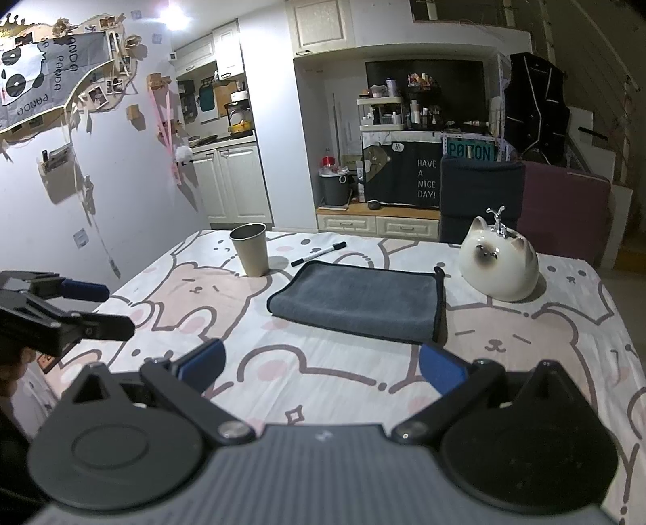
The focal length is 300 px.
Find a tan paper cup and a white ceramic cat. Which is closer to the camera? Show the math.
Tan paper cup: pixel (250, 239), depth ≈ 60.5 cm
White ceramic cat: pixel (499, 261), depth ≈ 46.2 cm
Compare the depths: 46.2 < 60.5
Answer: white ceramic cat
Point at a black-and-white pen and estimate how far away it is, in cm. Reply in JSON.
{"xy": [339, 245], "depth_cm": 73.6}
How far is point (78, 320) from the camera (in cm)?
14.6
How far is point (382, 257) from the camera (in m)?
0.67
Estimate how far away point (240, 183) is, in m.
2.58
